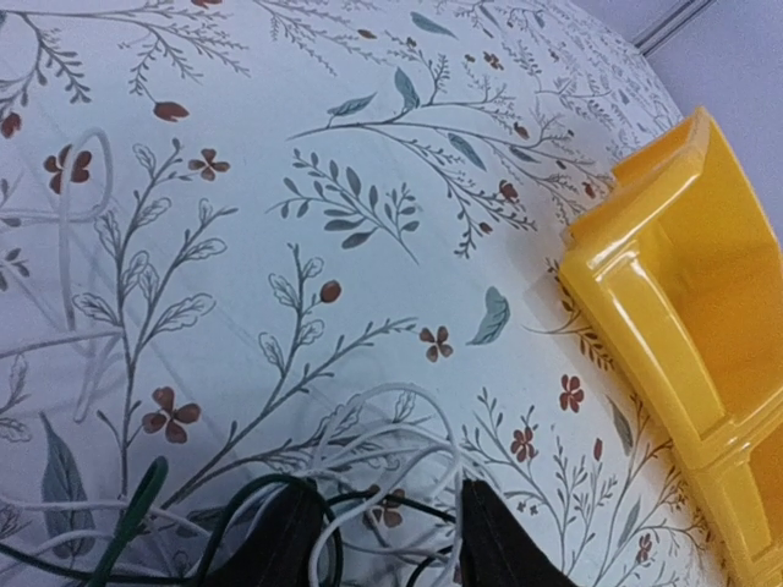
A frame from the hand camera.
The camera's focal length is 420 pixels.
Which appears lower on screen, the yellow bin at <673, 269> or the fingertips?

The fingertips.

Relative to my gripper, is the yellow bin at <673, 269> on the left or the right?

Right.

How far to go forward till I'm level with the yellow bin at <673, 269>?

164 millimetres.

